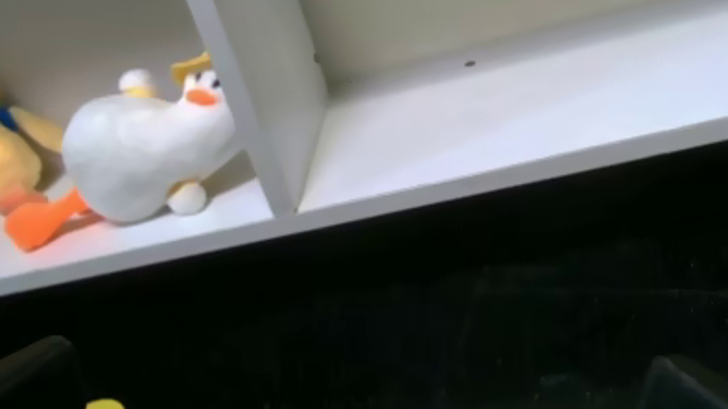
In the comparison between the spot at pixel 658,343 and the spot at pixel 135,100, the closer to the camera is the spot at pixel 658,343.
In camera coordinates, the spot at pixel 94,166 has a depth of 341 millimetres.
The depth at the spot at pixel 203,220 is 345 millimetres.
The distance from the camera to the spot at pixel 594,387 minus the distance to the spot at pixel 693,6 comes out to -137 millimetres.
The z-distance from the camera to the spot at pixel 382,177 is 328 millimetres.
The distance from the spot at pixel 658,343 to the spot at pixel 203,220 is 246 millimetres.
